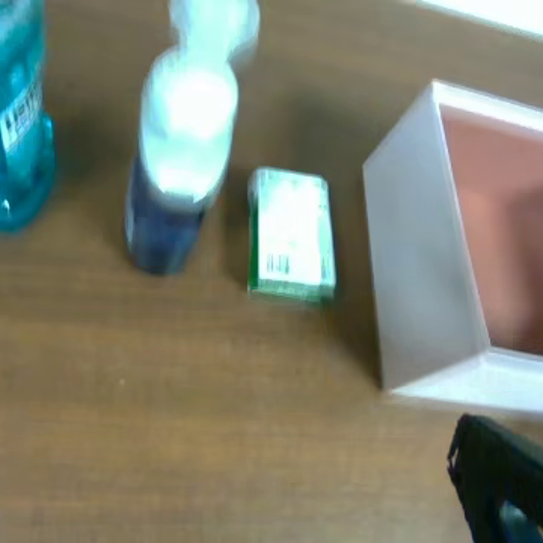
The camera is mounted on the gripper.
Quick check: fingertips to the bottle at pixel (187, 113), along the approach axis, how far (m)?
0.150 m.
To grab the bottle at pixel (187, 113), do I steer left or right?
Left.
